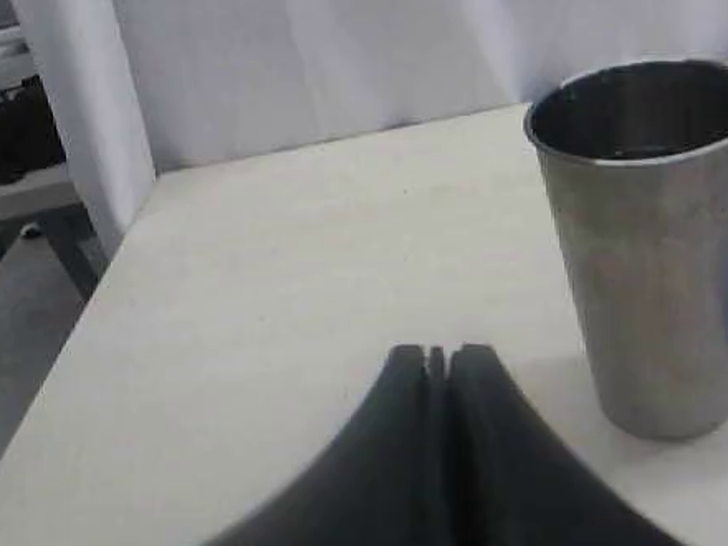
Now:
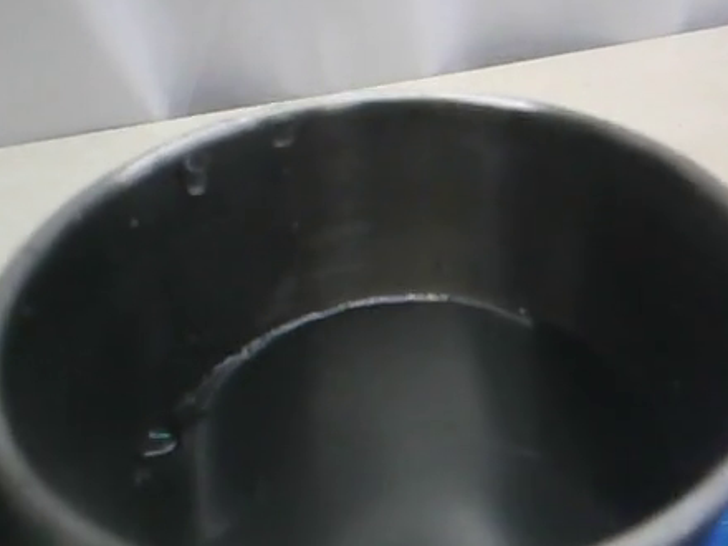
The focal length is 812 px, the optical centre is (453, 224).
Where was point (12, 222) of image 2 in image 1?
[439, 160]
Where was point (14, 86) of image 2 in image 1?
[434, 85]
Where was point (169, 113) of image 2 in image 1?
[521, 99]
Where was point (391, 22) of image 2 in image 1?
[670, 29]
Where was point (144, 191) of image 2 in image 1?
[563, 92]
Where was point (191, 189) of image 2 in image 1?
[576, 93]
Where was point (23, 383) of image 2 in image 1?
on the gripper
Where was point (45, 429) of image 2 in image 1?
on the gripper
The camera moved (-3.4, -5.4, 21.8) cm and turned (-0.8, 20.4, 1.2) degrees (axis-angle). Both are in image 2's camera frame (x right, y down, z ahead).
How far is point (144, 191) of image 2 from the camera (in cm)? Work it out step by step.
Same point in image 1: (563, 92)
Lens distortion: small
Without the rotation = (563, 92) rotated by (0.8, -20.4, -1.2) degrees = (267, 79)
Parallax in x = 267 - 144 = 123 px
Pixels from centre = 267 - 453 = -186 px
Depth = (focal length * move right - pixels from centre * move ahead) / parallax = (812 * (-3.4) - (-186) * 21.8) / 123 = (-2760.8 - (-4054.8)) / 123 = 1294 / 123 = 10.5 cm
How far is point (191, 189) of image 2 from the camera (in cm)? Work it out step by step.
Same point in image 1: (576, 93)
Lens distortion: small
Without the rotation = (576, 93) rotated by (0.8, -20.4, -1.2) degrees = (281, 80)
Parallax in y = 80 - 189 = -109 px
Pixels from centre = 80 - 224 = -144 px
Depth = (focal length * move down - pixels from centre * move ahead) / parallax = (812 * (-5.4) - (-144) * 21.8) / (-109) = (-4384.8 - (-3139.2)) / (-109) = -1245.6 / (-109) = 11.4 cm
